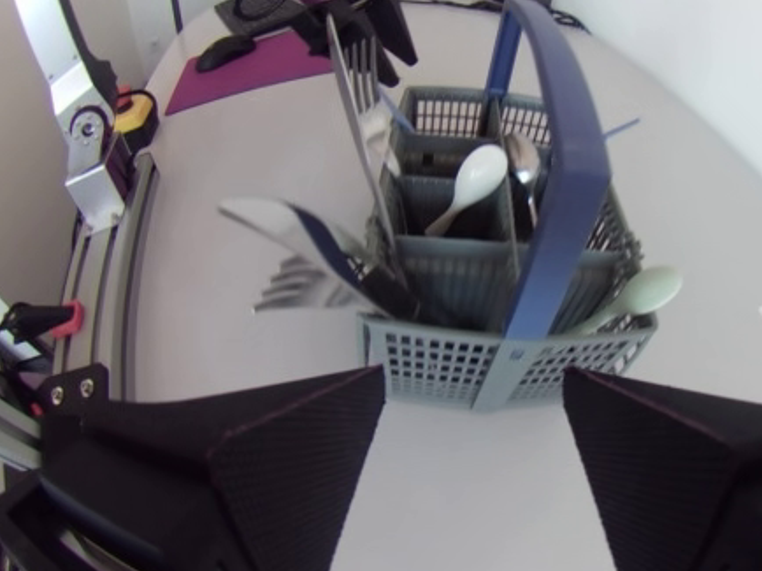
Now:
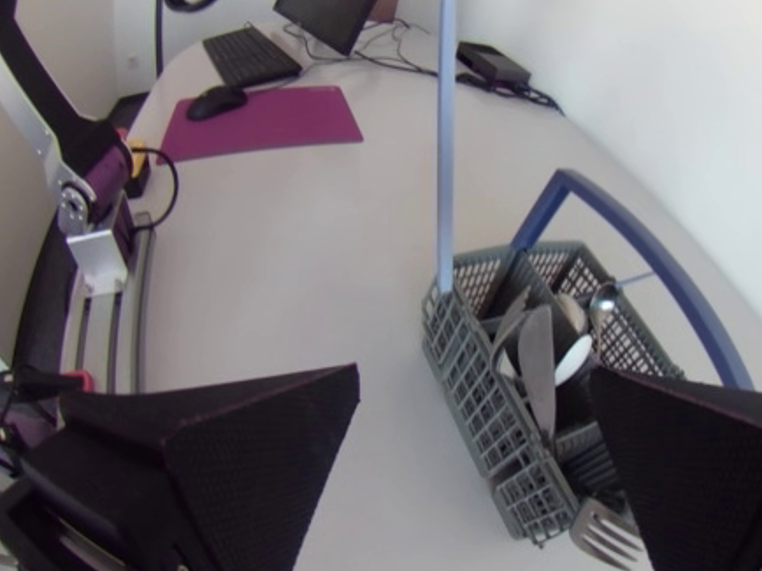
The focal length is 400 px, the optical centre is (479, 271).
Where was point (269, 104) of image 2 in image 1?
[278, 47]
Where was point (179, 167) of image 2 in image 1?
[184, 113]
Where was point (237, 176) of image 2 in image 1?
[241, 112]
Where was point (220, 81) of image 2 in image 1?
[229, 33]
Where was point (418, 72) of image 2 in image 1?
[433, 4]
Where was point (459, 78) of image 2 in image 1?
[475, 5]
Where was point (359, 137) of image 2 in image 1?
hidden
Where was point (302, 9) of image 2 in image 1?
out of view
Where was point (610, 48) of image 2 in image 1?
out of view
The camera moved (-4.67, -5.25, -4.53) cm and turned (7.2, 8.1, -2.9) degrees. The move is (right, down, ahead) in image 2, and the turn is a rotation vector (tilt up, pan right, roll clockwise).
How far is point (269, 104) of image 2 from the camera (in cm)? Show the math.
Match in image 1: (278, 47)
Lens distortion: too large to triangulate
Depth by eye: about 62.8 cm
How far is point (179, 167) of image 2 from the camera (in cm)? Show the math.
Match in image 1: (184, 113)
Lens distortion: too large to triangulate
Depth by eye: about 45.3 cm
